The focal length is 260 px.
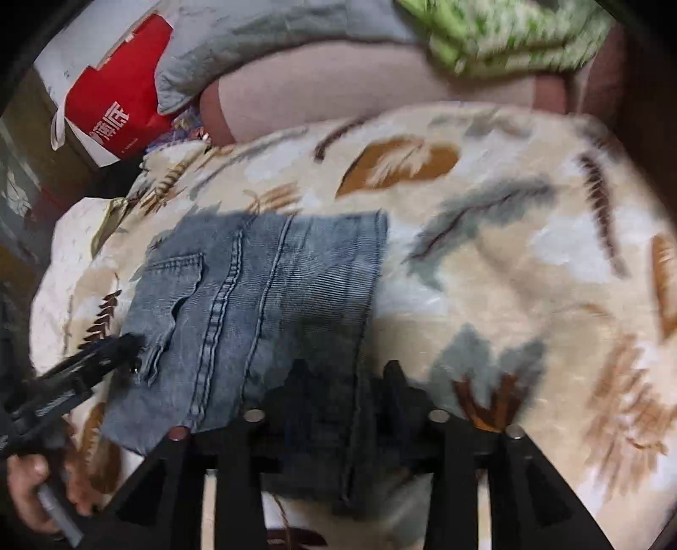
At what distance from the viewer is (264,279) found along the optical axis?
0.525ft

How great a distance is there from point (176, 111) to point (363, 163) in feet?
1.732

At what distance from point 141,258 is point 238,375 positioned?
0.324 m

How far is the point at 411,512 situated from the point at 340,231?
0.183m

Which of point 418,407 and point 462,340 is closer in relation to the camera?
point 418,407

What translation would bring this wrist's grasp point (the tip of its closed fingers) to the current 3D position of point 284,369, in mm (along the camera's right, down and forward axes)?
(-33, 3, 5)

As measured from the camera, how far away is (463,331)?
0.515 feet

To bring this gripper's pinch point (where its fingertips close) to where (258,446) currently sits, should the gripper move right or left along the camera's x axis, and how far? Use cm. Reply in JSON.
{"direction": "left", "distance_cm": 2.7}

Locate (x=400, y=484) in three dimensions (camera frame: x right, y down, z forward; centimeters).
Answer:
(3.3, 11.0, 12.0)

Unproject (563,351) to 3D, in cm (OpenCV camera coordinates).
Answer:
(14.7, 3.7, 12.5)

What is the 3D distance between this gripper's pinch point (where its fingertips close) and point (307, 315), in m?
0.037

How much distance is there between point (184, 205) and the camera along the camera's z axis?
13.72 inches

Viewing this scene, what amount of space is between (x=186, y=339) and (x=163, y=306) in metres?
0.055

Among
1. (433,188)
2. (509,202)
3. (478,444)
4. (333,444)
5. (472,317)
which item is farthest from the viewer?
(433,188)

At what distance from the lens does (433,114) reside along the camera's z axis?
0.329 m

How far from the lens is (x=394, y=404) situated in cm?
8.6

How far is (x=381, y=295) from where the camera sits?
17.9 cm

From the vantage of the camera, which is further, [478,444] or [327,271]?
[327,271]

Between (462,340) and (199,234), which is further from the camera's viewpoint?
(199,234)

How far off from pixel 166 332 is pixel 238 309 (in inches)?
2.59

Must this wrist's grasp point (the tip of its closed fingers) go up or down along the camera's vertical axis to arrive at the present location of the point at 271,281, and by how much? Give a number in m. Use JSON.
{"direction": "up", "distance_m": 0.046}

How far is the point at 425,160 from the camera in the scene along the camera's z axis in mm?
263

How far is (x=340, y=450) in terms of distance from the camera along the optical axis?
0.110 metres

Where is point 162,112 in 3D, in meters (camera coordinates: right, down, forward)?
(-0.435, -0.442, 0.387)

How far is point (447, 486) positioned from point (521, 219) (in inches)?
8.96

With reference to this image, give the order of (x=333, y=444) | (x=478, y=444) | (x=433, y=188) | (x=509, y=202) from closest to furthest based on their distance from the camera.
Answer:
(x=478, y=444) < (x=333, y=444) < (x=509, y=202) < (x=433, y=188)

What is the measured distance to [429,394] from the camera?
14.3 centimetres
